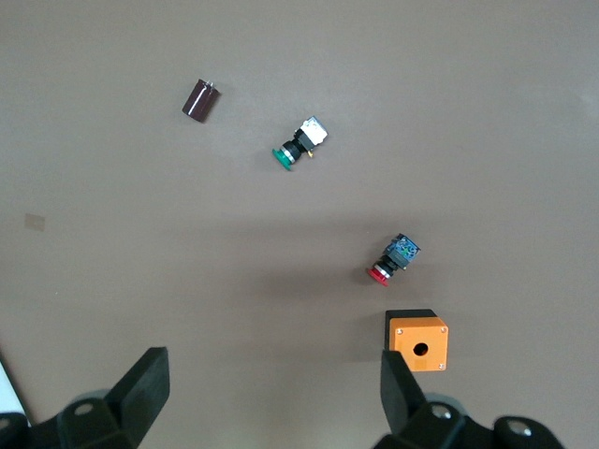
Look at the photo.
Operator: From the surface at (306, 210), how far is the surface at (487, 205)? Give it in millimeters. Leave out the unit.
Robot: 277
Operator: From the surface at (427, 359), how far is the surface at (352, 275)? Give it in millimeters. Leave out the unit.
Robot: 164
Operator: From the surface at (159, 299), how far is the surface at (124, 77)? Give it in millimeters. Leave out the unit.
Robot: 338
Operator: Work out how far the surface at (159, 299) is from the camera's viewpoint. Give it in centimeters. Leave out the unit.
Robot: 57.5
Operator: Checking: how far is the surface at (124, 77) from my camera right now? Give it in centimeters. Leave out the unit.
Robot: 51.4
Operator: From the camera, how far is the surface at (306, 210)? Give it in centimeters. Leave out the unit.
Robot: 55.1
